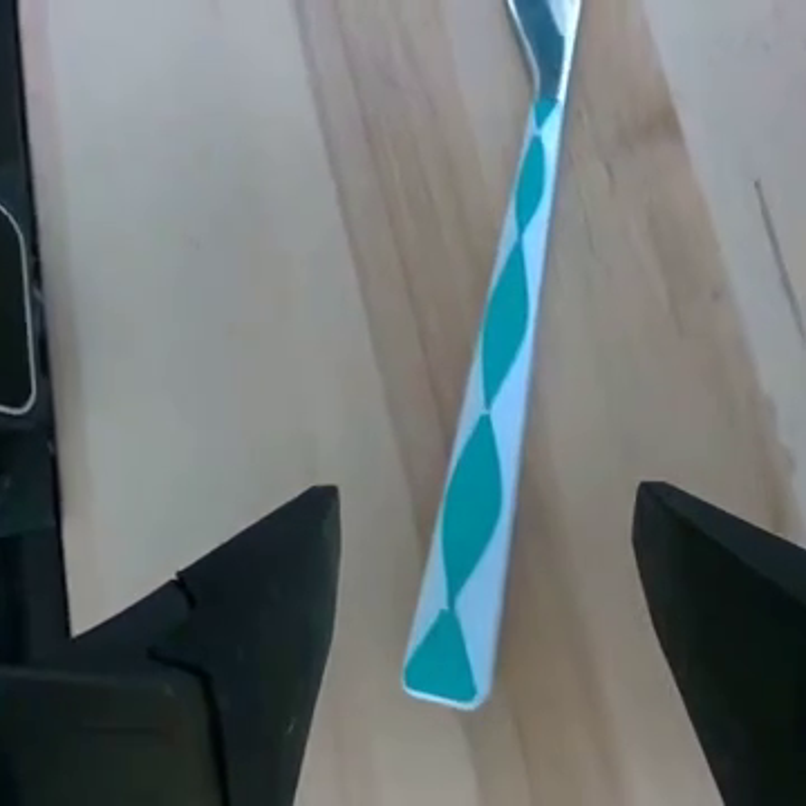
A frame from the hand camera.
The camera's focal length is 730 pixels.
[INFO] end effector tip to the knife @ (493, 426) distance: 1.0 inches.
